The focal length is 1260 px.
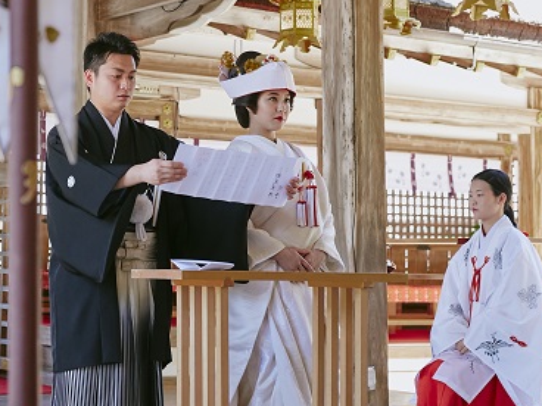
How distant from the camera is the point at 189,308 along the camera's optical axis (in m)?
3.90

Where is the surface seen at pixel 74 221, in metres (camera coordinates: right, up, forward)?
(-0.68, -0.07, 4.38)

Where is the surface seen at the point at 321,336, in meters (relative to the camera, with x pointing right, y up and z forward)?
(0.16, -0.43, 4.17)

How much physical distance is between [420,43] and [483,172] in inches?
219

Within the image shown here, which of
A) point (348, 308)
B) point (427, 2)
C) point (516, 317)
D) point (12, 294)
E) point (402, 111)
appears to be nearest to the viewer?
point (12, 294)

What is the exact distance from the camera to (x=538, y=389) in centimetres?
556

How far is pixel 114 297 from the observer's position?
4367mm

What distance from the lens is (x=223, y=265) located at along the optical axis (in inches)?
163

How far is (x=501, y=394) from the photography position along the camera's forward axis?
18.7 ft

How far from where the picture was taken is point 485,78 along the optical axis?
13.8 metres

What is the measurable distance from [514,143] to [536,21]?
13.4 feet

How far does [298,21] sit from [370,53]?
2.34 m

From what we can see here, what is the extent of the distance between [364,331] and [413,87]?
9580 millimetres

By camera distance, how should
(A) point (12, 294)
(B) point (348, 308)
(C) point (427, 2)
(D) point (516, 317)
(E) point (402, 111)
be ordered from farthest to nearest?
(E) point (402, 111) → (C) point (427, 2) → (D) point (516, 317) → (B) point (348, 308) → (A) point (12, 294)

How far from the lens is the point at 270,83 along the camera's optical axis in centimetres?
475

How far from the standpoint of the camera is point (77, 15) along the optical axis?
5.72ft

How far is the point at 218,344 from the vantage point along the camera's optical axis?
3.86 metres

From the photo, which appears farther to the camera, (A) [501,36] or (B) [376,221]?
(A) [501,36]

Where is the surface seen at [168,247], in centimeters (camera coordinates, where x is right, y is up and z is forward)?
(-38, -17, 467)

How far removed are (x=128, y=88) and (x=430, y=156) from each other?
11.4 metres

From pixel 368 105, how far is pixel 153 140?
6.41 ft

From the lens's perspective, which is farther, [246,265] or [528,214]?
[528,214]

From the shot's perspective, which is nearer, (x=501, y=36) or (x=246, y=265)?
(x=246, y=265)
